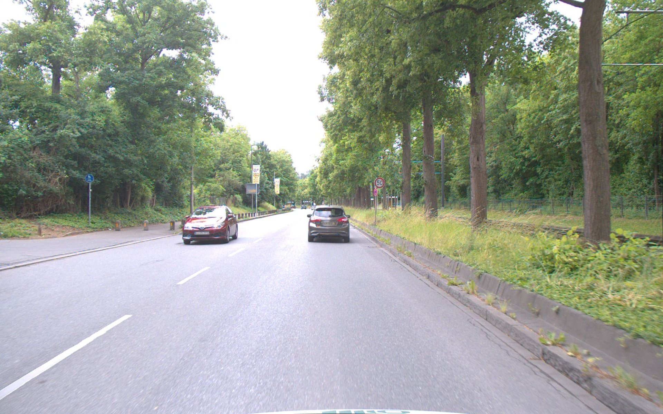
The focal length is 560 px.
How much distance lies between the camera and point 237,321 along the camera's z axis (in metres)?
7.39

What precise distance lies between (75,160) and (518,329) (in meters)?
28.9

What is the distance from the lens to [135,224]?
34.9 meters

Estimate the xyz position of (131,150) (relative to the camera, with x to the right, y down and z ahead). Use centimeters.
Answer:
(-1215, -299, 3303)

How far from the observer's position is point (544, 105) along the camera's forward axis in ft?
137

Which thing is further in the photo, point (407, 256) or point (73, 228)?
point (73, 228)

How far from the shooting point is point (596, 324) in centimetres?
572

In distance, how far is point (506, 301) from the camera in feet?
26.8

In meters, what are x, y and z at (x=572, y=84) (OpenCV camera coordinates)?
(16.36, -7.90, 38.70)

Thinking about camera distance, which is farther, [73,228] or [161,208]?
[161,208]

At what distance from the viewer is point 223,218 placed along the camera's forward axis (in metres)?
22.9

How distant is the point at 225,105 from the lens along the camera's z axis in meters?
36.5

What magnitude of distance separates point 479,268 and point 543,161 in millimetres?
41098

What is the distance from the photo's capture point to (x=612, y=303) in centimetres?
642

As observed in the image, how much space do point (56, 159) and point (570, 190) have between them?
35.9m

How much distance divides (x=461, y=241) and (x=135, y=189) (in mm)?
30616

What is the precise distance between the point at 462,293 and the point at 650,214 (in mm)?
26996

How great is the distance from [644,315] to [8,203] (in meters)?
28.1

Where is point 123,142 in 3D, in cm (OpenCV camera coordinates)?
(-1280, -349, 3343)

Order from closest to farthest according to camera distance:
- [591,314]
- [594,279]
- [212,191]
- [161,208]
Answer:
1. [591,314]
2. [594,279]
3. [161,208]
4. [212,191]

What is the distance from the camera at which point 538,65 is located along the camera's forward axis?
13.7m

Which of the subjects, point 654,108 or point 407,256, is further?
point 654,108

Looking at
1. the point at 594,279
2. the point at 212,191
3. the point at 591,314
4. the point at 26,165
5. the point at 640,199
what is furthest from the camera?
the point at 212,191
